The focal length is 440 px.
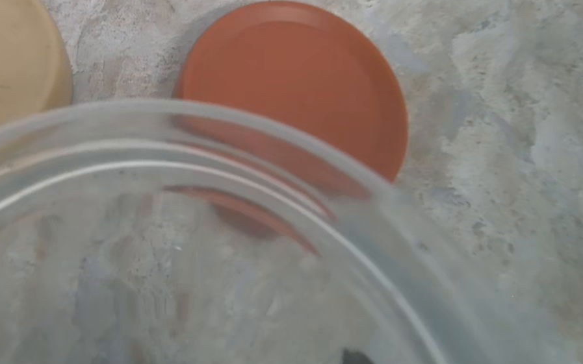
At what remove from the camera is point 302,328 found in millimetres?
158

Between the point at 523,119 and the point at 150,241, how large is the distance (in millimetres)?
169

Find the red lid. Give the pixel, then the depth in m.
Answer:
(294, 76), 0.171 m

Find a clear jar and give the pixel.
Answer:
(139, 141)

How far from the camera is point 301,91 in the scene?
17.0 centimetres

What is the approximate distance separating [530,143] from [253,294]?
5.45 inches

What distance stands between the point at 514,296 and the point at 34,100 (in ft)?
0.61

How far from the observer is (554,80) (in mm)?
239

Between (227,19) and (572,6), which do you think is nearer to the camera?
(227,19)

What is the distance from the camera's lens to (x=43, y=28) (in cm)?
13.5

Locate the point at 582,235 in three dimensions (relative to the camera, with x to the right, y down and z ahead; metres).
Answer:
(0.106, 0.017, 0.215)

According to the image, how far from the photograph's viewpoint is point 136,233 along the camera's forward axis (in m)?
0.15

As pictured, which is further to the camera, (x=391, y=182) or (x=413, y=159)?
(x=413, y=159)

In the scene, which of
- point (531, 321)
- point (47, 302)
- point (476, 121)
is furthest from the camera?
point (476, 121)

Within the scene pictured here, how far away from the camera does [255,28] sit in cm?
17.1

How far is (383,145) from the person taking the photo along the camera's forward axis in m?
0.17

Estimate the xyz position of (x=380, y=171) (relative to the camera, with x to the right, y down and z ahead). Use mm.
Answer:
(29, -4, 172)

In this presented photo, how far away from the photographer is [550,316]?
0.654 ft

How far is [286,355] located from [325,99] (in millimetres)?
84
